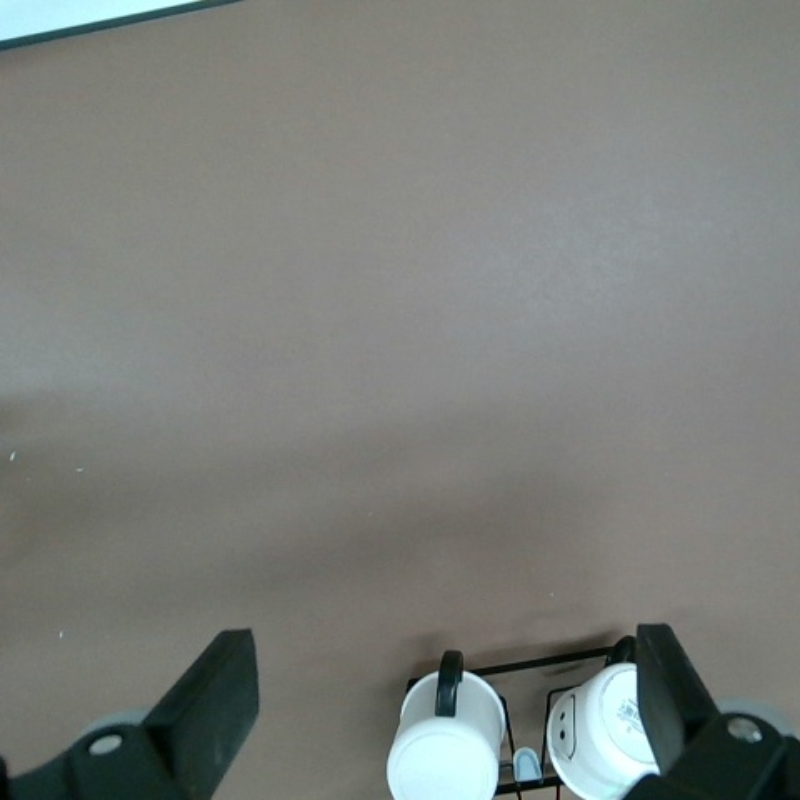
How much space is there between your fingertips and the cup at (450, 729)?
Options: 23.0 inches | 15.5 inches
15.5 inches
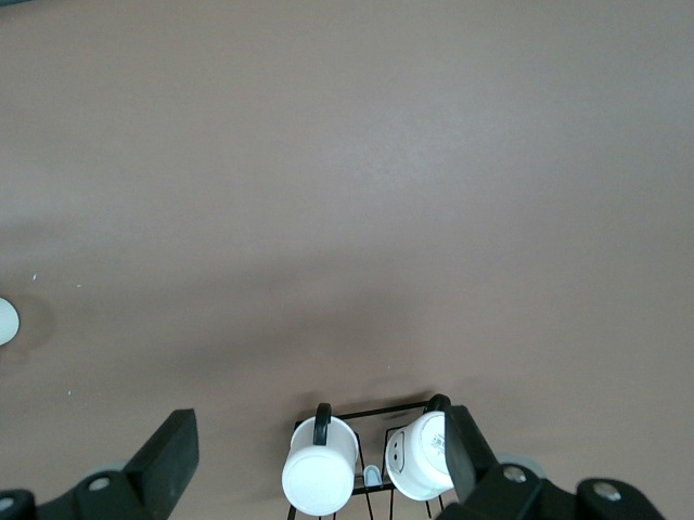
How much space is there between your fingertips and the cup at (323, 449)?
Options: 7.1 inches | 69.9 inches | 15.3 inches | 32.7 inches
15.3 inches
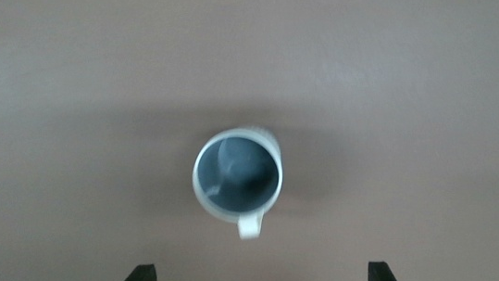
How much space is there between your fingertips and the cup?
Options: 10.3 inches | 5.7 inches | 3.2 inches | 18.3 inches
10.3 inches
